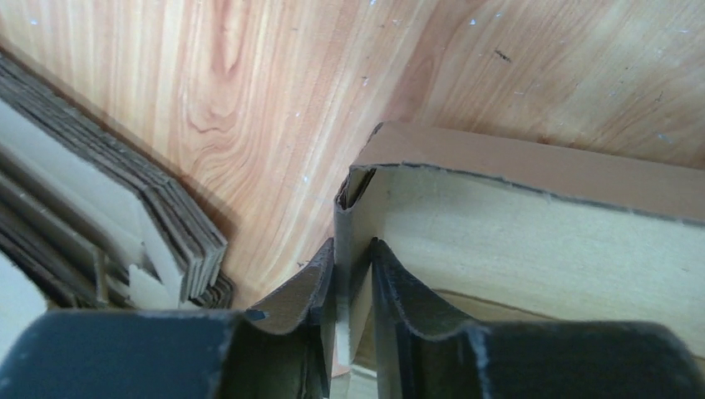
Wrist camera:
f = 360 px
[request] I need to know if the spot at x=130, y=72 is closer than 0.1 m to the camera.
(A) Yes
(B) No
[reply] B
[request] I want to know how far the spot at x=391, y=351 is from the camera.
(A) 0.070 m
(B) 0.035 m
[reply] A
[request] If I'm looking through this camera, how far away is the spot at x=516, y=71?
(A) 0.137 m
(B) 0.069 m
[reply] A
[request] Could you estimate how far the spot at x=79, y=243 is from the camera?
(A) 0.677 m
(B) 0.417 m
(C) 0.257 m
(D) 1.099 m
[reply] C
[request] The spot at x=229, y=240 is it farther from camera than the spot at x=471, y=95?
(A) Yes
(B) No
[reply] A
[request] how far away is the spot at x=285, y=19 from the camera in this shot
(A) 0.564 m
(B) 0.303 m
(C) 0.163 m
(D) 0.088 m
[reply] C
